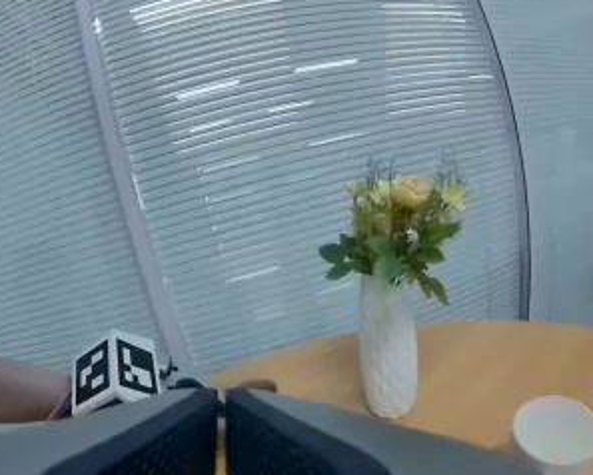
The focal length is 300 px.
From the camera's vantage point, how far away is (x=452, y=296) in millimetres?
867

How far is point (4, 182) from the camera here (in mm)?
494

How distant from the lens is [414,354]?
14.85 inches

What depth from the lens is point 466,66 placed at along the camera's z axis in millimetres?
780

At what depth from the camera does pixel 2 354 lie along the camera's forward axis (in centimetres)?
52.7

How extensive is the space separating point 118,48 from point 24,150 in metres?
0.331

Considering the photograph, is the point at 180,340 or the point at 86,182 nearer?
the point at 86,182

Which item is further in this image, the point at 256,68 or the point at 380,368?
the point at 256,68

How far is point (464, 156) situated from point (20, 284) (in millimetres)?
1213

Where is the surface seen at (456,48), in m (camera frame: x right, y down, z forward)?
(0.475, -0.522, 0.766)

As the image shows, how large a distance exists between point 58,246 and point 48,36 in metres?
0.524

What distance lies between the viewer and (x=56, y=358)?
577 millimetres

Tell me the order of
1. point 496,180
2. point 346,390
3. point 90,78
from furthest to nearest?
point 496,180 → point 90,78 → point 346,390

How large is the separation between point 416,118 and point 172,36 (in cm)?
62.6

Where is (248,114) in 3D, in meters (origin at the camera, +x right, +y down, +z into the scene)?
(-0.099, -0.278, 0.645)

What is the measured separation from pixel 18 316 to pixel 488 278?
1.334m

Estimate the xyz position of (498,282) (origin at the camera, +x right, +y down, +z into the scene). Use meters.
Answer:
(0.646, 0.136, 0.914)

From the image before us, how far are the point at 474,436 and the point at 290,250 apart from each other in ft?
1.657

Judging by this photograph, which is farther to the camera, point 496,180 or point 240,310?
point 496,180

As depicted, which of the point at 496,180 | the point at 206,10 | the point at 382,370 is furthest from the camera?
the point at 496,180

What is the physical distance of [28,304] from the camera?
1.781 ft

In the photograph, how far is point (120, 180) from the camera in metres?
0.574

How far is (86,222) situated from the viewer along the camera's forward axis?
57.0 centimetres
